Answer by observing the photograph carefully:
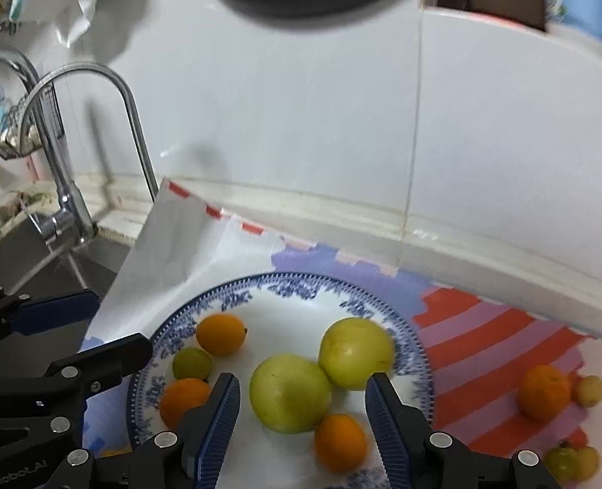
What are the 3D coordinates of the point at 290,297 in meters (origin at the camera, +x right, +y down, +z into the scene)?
(-0.009, 0.046, 0.270)

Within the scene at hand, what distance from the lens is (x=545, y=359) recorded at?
0.198 m

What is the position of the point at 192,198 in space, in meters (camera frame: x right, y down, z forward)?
(-0.113, -0.051, 0.312)

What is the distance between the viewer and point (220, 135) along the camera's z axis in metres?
0.331

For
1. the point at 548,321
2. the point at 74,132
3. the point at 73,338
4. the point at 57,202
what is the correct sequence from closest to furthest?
the point at 548,321, the point at 73,338, the point at 74,132, the point at 57,202

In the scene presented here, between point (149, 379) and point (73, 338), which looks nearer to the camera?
point (149, 379)

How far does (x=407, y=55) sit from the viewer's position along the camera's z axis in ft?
0.659

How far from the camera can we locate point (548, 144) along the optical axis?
6.93 inches

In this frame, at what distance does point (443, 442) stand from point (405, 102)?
237 mm

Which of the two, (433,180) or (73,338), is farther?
(73,338)

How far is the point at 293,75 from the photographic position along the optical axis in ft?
0.837

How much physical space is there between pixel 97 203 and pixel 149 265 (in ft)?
1.185

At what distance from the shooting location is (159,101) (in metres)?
0.343

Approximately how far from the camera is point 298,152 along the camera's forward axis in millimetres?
299

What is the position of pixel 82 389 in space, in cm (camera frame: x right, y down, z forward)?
(-7.9, 4.8, 8.3)

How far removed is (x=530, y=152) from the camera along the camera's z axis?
189mm

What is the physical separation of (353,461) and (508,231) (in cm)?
22.3

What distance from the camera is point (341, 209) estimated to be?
30.8 centimetres

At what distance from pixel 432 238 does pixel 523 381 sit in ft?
0.494

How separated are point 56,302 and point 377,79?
0.881 feet

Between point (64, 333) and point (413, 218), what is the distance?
0.418 meters

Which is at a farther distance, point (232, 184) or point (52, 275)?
point (52, 275)

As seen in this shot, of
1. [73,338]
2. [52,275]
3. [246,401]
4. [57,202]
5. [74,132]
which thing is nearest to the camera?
[246,401]
